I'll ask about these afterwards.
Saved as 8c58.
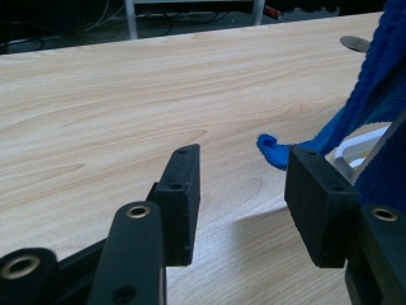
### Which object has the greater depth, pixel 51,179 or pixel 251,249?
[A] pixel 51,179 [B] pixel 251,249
A

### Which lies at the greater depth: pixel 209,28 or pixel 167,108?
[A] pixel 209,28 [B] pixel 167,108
A

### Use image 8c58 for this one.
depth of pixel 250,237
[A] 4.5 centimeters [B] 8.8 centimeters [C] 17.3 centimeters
C

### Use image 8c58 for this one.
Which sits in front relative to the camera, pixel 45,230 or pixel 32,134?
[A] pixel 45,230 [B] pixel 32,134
A

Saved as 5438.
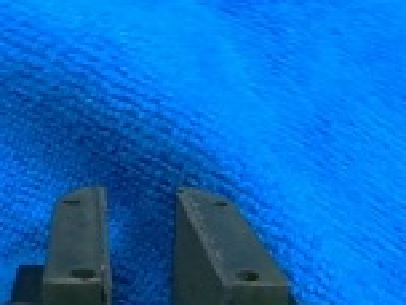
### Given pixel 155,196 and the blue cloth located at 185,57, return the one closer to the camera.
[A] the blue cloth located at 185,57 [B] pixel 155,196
B

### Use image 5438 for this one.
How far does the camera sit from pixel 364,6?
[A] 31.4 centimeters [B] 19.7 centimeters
B

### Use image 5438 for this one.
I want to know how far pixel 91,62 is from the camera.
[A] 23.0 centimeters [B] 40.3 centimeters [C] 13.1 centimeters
C

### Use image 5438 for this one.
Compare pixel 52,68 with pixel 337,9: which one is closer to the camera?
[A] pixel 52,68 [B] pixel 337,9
A

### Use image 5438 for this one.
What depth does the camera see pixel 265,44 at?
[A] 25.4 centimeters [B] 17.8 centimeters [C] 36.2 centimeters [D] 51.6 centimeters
B

